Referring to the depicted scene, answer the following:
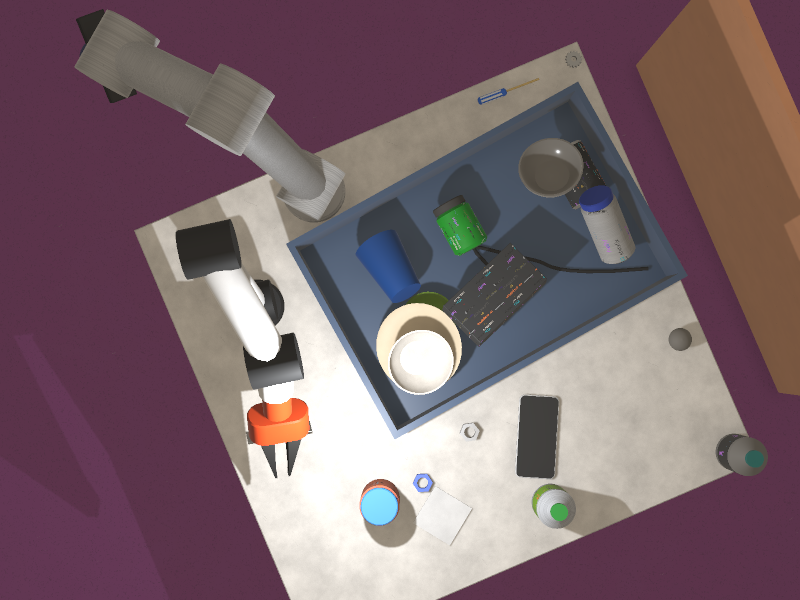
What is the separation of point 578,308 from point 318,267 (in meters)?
0.493

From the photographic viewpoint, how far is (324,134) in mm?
3378

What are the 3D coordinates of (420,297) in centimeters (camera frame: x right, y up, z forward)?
(3.8, 0.5, 254.3)

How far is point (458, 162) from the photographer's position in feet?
8.429

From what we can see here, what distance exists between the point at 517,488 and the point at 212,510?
1.059m

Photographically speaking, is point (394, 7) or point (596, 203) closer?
point (596, 203)

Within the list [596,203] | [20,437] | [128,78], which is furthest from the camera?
[20,437]

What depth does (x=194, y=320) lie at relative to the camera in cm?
256.5

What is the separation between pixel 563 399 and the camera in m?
2.559

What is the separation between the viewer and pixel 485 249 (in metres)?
2.559

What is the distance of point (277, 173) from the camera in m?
2.195

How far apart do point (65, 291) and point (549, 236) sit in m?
1.368

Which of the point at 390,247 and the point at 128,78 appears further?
the point at 390,247

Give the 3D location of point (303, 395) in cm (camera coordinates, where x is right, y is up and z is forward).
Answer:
(-18.1, -17.9, 256.0)

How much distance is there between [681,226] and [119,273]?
1389 millimetres

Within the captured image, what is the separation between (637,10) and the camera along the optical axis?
3.386 m

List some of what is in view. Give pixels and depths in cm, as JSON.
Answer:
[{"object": "bottle", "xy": [553, 506], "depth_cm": 240.2}, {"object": "jar", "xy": [606, 224], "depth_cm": 245.1}]

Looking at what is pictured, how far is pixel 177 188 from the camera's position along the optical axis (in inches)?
132.87
